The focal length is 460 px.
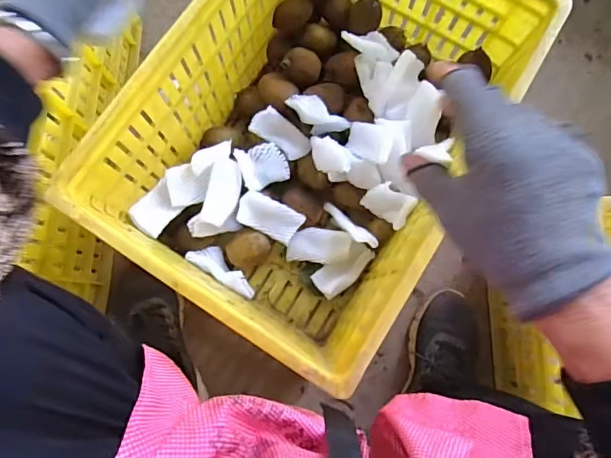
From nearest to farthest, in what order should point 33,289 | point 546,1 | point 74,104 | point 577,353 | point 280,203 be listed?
point 577,353, point 33,289, point 546,1, point 74,104, point 280,203

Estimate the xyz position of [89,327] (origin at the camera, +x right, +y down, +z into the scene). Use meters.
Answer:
(-0.166, 0.074, 0.357)

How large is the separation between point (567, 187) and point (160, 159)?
19.42 inches

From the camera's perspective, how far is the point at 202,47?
0.525 m

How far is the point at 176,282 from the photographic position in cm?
43.3

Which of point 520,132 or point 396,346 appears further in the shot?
point 396,346

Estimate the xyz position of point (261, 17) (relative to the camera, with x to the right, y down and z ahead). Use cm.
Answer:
(-6.2, -29.7, 61.8)

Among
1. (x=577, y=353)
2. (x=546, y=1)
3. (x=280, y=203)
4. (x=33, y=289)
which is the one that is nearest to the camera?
(x=577, y=353)

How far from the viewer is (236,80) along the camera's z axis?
2.176ft

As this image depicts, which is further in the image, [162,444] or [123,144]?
[123,144]

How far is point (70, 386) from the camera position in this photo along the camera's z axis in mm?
309

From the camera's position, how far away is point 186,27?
0.479 meters

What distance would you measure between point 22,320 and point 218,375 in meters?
0.409

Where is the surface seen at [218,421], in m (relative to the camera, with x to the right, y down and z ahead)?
(-0.068, 0.149, 0.371)

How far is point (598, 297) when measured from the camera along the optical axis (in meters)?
0.224

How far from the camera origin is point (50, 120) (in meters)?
0.520

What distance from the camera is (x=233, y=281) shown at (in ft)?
2.090

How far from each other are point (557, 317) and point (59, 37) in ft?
1.087

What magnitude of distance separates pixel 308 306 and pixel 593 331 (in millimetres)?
476

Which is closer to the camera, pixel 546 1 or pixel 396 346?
pixel 546 1

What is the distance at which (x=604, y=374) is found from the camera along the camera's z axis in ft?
0.721

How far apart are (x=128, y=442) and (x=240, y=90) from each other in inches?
20.21

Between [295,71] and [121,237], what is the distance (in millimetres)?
347
